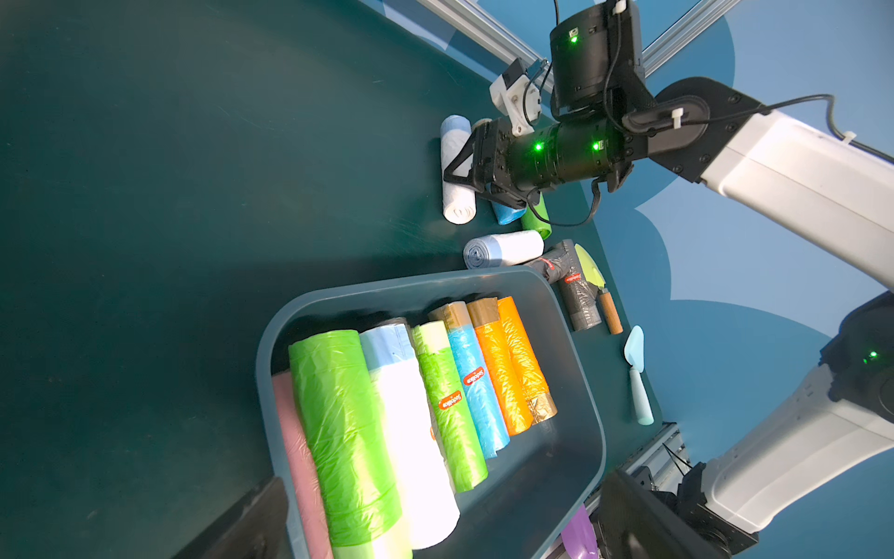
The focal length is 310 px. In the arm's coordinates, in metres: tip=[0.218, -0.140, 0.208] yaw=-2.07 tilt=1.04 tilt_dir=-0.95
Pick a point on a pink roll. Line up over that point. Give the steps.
Pink roll: at (297, 450)
Where the gripper would land: (316, 467)
Offset right in the image ≈ -0.006 m
Offset up in the image ≈ 0.009 m
Image right, in the arm's axes = (cos(yaw), sin(yaw)) = (cos(-2.07), sin(-2.07)) = (-0.479, -0.878)
Image up, in the arm's axes = (-sin(yaw), cos(yaw)) = (0.878, -0.479)
Move = offset right × image right + offset up × image up = -0.006 × (-0.479, -0.878) + 0.009 × (0.878, -0.479) = (0.011, 0.001) m
New position = tip + move = (0.218, -0.140) + (0.011, 0.001) = (0.229, -0.139) m
Length of the move = √(0.011² + 0.001²) = 0.011 m
Lined up to begin with (within 0.02 m)? 0.011 < 0.02, so yes
